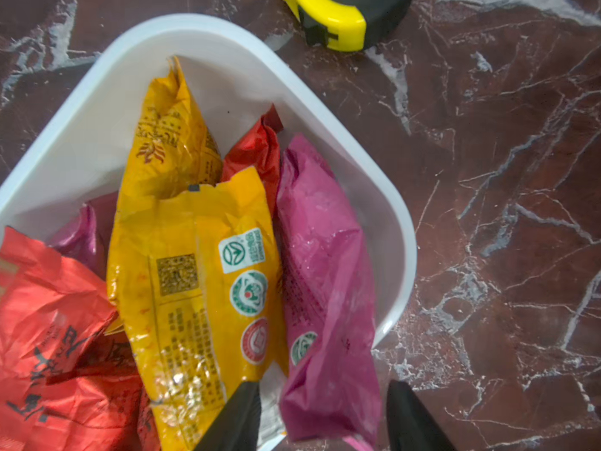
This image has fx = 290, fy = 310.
The horizontal direction the white storage box at pixel <69, 169> must move in the image to reach the yellow tape measure at pixel <347, 13> is right.
Toward the red tea bag at pixel <41, 309>, the white storage box at pixel <69, 169> needs a camera-frame move of 0.010 m to the left, 0.062 m down and 0.004 m back.
Sliding the yellow tape measure at pixel <347, 13> over to the red tea bag at pixel <41, 309> would move it in the image in this vertical direction: down.
